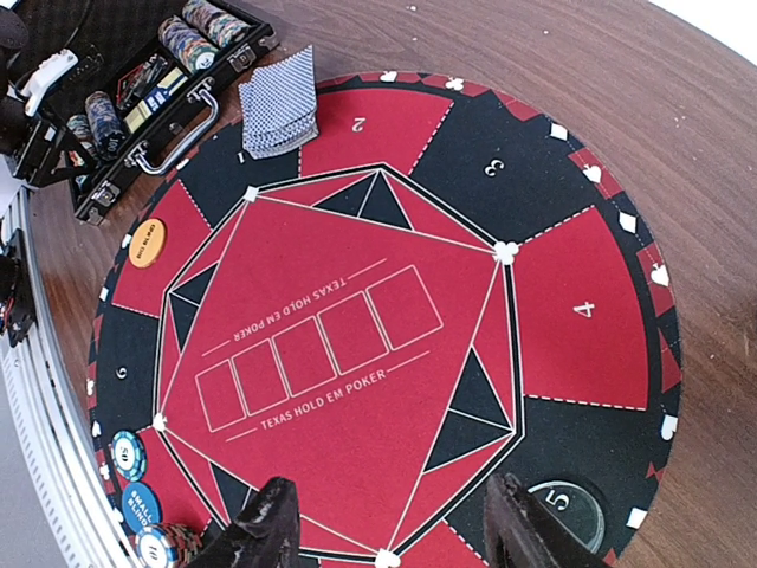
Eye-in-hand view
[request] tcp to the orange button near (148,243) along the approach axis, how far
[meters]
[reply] Roughly 0.25 meters.
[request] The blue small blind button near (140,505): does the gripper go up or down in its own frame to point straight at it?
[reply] For pointing at the blue small blind button near (140,505), the required vertical shift in the end effector's frame is down.
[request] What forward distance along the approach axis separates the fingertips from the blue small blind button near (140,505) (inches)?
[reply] The blue small blind button near (140,505) is 4 inches ahead.
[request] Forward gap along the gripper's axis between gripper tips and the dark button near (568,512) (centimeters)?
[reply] About 6 centimeters.
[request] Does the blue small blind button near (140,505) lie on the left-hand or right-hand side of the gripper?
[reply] Should be left.
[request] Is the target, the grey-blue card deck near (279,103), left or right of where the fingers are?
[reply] Left, judging by the image.
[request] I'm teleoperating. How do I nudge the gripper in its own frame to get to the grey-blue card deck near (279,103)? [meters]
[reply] Measured from the fingertips in the gripper frame, the grey-blue card deck near (279,103) lies 0.09 meters left, 0.10 meters up and 0.27 meters forward.
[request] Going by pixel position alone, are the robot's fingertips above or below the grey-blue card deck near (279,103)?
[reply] The robot's fingertips appear below the grey-blue card deck near (279,103) in the image.
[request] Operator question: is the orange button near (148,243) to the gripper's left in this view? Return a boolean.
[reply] True
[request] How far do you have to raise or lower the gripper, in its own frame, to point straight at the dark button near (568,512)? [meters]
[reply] The up/down move of the end effector in its own frame that lines it up with the dark button near (568,512) is 0.11 meters down.
